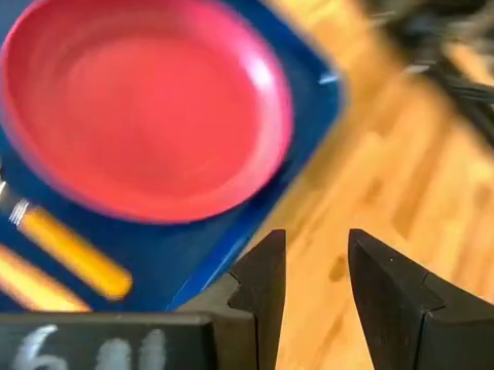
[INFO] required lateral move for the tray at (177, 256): left
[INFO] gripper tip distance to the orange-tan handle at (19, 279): 252 mm
